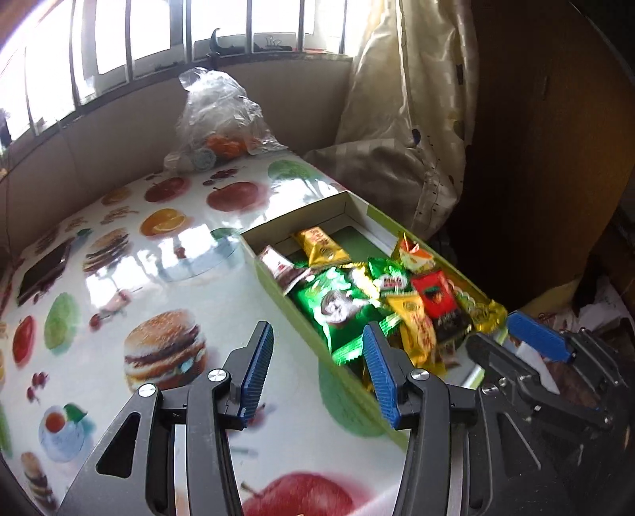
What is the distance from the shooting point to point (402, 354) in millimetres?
88

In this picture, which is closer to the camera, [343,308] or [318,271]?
[343,308]

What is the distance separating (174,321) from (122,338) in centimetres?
6.7

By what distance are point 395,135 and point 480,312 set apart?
0.550 m

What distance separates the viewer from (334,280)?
0.672 feet

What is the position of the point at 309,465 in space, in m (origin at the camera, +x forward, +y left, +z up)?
(0.132, 0.005, -0.142)

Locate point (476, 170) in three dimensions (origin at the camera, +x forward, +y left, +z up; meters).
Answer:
(0.561, -0.468, 0.283)

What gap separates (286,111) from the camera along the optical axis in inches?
21.04

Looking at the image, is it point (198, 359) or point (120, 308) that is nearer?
point (198, 359)

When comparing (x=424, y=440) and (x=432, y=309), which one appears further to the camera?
(x=432, y=309)

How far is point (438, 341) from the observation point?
16.9 cm

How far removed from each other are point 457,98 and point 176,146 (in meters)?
0.623

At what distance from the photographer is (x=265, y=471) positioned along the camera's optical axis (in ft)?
0.415

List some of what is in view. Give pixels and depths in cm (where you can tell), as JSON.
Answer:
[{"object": "pale curtain", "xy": [401, 119], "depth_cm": 53.6}, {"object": "large green packet", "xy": [337, 309], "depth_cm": 17.3}, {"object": "barred window", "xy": [166, 43]}, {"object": "clear plastic bag", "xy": [222, 119]}, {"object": "yellow packet", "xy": [321, 248], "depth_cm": 23.1}, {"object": "desk", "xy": [119, 278], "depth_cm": 23.1}]

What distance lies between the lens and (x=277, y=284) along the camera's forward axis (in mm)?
193

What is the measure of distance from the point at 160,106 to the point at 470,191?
881mm

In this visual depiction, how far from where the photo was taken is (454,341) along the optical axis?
19.1 centimetres

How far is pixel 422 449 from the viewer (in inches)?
1.74
